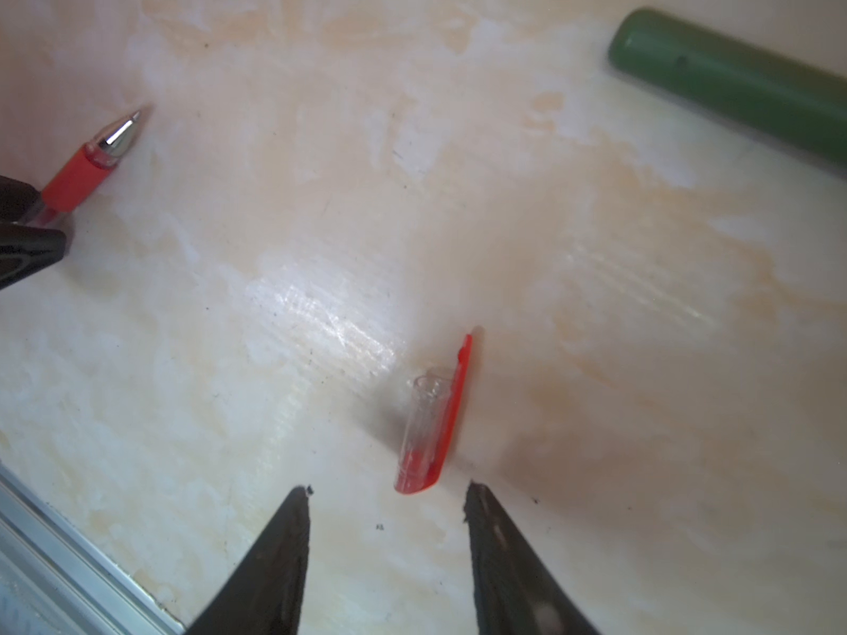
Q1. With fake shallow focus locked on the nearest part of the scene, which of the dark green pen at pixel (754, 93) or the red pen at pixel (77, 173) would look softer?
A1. the red pen

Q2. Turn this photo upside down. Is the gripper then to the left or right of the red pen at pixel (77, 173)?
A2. left

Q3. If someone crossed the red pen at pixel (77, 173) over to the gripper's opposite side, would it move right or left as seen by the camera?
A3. right

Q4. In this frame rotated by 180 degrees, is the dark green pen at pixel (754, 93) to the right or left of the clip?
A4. left

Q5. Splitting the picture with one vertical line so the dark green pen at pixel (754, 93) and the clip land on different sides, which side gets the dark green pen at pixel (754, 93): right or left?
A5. right

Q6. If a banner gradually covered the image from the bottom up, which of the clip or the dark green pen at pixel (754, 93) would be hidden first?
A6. the clip

